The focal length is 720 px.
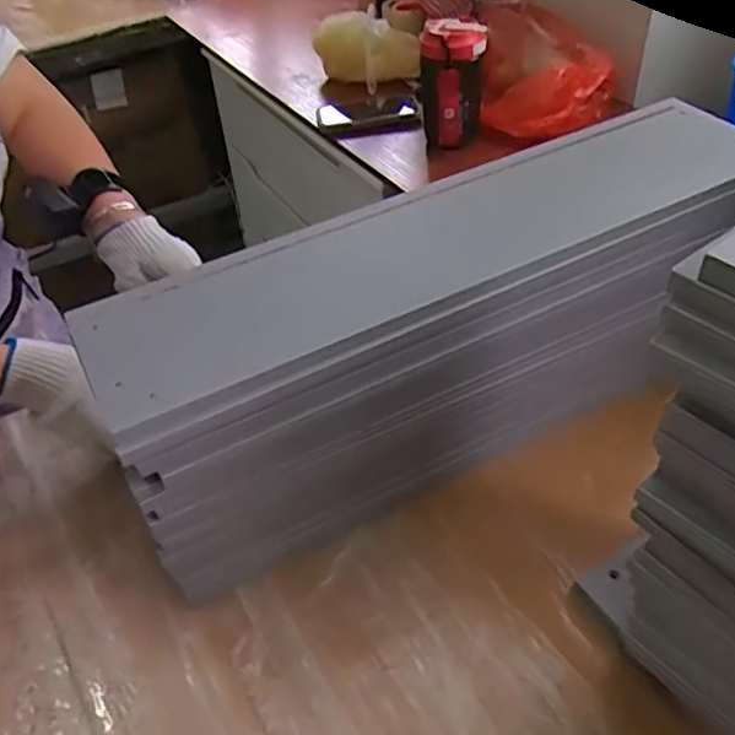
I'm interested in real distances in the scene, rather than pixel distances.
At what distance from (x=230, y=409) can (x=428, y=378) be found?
0.161 meters

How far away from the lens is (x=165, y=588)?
1.859 ft

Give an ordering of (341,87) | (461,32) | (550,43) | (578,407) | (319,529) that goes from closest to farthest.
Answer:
1. (319,529)
2. (578,407)
3. (461,32)
4. (550,43)
5. (341,87)

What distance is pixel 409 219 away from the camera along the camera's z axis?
57.6 centimetres

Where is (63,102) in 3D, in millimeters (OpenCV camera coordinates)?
(-332, -289, 782)

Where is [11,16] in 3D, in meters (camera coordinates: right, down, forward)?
(-1.028, -1.014, 2.072)

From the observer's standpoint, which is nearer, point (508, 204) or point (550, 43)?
point (508, 204)

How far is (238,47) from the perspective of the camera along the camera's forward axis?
150.2cm

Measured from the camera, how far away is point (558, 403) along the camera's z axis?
0.639m

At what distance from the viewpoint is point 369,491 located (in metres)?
0.591

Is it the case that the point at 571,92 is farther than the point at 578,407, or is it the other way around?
the point at 571,92

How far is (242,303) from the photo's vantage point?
1.717 feet

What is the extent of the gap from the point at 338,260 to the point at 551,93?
23.06 inches

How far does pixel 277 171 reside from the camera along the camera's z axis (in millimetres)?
1599

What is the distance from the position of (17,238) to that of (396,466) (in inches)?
20.34

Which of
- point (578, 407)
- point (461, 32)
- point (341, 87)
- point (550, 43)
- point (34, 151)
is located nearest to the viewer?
point (578, 407)

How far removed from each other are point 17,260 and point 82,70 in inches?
41.94

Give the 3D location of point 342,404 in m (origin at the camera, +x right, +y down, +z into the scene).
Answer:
(-0.017, 0.026, 0.501)

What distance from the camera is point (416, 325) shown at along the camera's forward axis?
496 mm

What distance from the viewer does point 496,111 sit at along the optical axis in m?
0.989

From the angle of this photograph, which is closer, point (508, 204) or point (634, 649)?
point (634, 649)

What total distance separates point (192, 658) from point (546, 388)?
0.360 m

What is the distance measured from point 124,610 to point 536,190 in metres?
0.477
